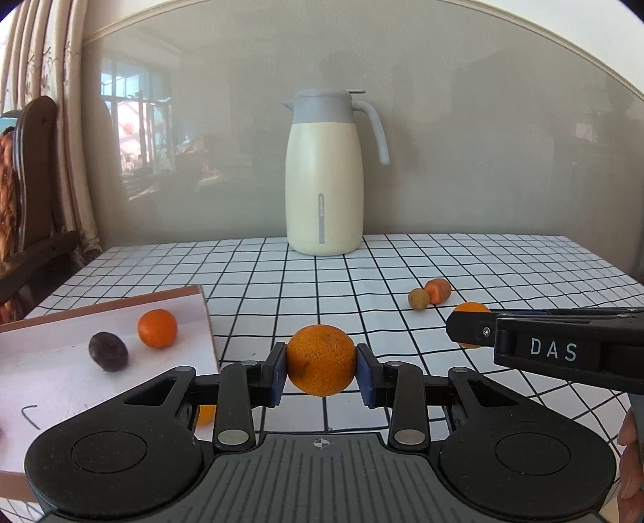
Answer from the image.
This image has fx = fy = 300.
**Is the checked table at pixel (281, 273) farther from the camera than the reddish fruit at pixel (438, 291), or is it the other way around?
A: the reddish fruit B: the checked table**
B

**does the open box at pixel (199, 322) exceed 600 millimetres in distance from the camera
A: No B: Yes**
A

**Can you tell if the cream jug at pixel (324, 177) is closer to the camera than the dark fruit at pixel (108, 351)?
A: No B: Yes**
A

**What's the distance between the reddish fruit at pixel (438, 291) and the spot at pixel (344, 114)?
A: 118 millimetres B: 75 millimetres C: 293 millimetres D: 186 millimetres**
C

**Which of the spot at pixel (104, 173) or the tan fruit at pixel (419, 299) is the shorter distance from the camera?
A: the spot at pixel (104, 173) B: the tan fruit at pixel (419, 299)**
B

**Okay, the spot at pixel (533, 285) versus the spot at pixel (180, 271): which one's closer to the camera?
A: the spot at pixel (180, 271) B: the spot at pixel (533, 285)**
B

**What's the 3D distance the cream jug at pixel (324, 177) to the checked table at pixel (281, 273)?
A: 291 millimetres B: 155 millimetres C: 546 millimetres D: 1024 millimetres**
B

